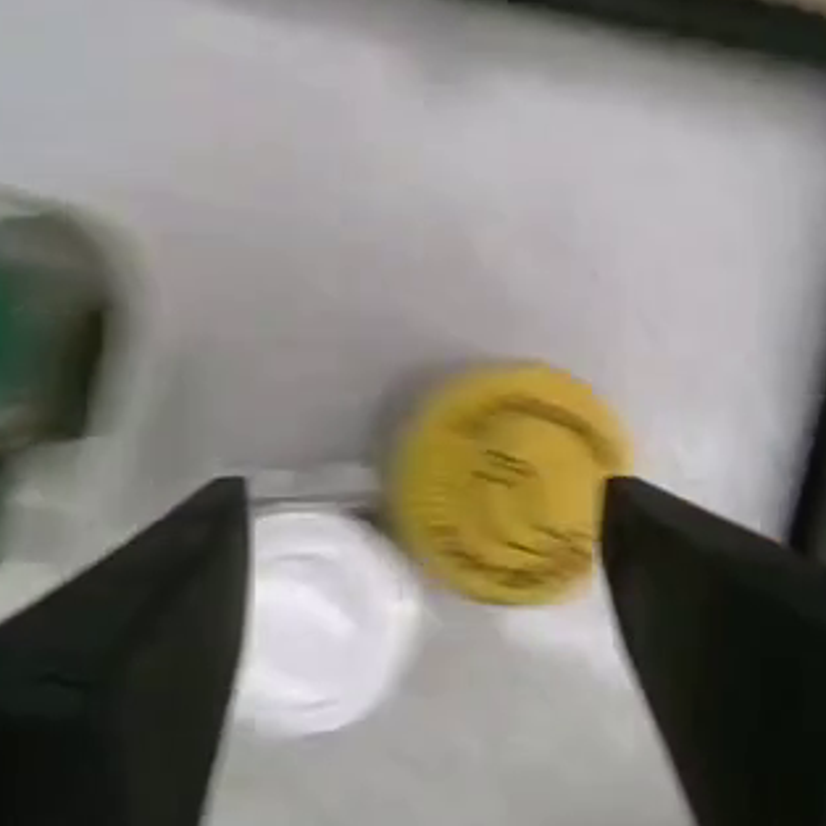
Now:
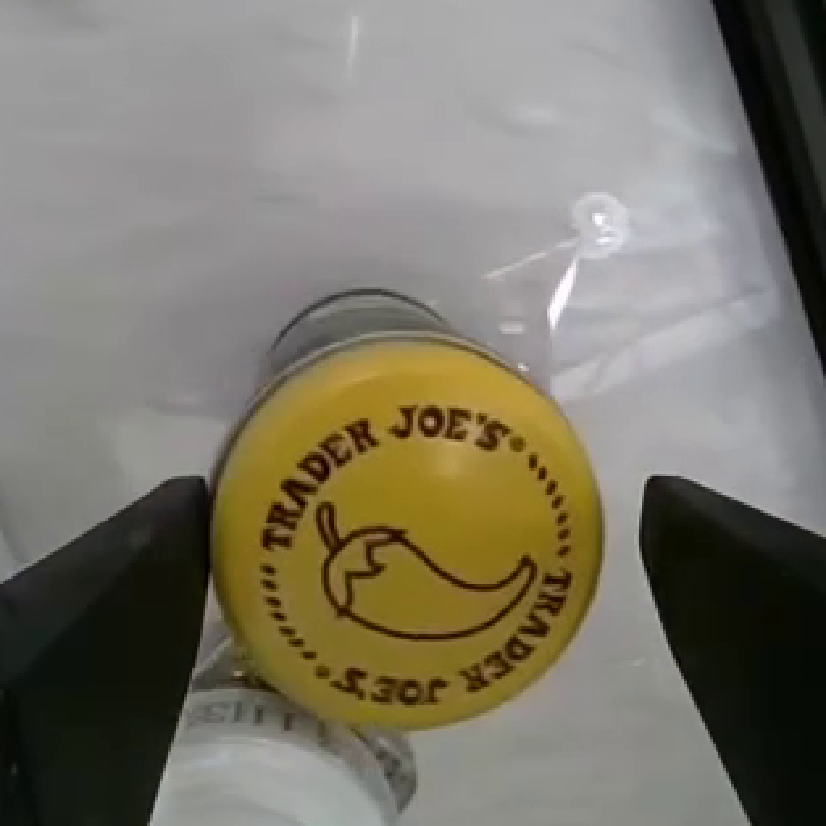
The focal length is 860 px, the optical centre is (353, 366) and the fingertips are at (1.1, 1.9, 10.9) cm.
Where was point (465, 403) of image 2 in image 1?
[579, 412]
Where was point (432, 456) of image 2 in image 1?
[552, 432]
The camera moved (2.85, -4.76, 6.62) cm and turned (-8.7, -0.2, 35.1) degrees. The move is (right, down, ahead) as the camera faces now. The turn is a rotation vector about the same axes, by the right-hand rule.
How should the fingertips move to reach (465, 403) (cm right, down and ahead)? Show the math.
In image 1: (579, 412)
Lens distortion: small
Without the rotation = (579, 412) rotated by (8.7, 0.2, -35.1) degrees = (531, 147)
Disparity in y = 147 - 403 = -256 px
Pixels from centre = 147 - 366 = -219 px
Depth = (focal length * move down - pixels from centre * move ahead) / disparity = (860 * (-4.76) - (-219) * 6.62) / (-256) = (-4093.6 - (-1449.78)) / (-256) = -2643.82 / (-256) = 10.3 cm
Right of the camera = (x - centre x) * depth / focal length = (465 - 353) * 10.3 / 860 = 1.3 cm
Down from the camera = (y - centre y) * depth / focal length = (403 - 366) * 10.3 / 860 = 0.4 cm
From the fingertips = (right, down, depth) - fingertips = (1.3, 0.4, 10.3) - (1.1, 1.9, 10.9) = (0.2, -1.5, -0.6) cm
Is that point where the fingertips would close? maybe
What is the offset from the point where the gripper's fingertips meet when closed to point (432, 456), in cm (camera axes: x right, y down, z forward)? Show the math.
In image 1: (552, 432)
Lens distortion: small
Without the rotation = (552, 432) rotated by (8.7, 0.2, -35.1) degrees = (520, 180)
Disparity in y = 180 - 456 = -276 px
Pixels from centre = 180 - 366 = -186 px
Depth = (focal length * move down - pixels from centre * move ahead) / disparity = (860 * (-4.76) - (-186) * 6.62) / (-276) = (-4093.6 - (-1231.32)) / (-276) = -2862.28 / (-276) = 10.4 cm
Right of the camera = (x - centre x) * depth / focal length = (432 - 353) * 10.4 / 860 = 1.0 cm
Down from the camera = (y - centre y) * depth / focal length = (456 - 366) * 10.4 / 860 = 1.1 cm
From the fingertips = (right, down, depth) - fingertips = (1.0, 1.1, 10.4) - (1.1, 1.9, 10.9) = (-0.1, -0.8, -0.5) cm
Is that point where the fingertips would close? yes
